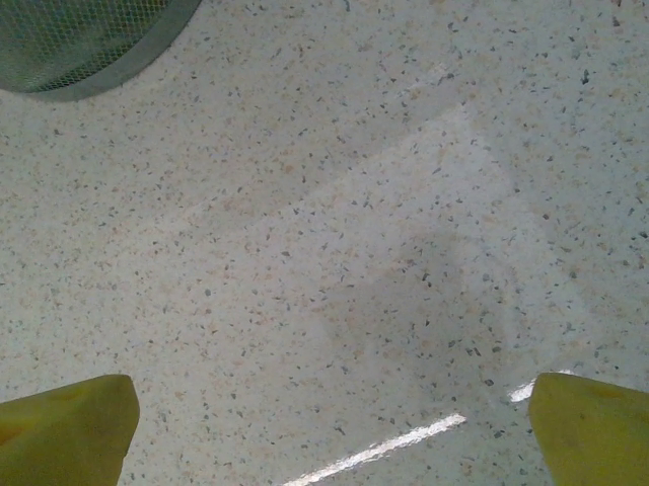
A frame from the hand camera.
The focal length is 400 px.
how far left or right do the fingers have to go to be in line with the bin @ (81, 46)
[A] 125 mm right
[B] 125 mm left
B

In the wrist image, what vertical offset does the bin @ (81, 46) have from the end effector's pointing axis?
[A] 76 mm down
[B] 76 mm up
B

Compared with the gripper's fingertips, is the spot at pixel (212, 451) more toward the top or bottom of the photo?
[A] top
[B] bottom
B

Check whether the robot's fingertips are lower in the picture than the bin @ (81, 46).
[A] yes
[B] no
A

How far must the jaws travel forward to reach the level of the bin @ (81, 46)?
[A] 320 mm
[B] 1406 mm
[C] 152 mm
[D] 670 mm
C

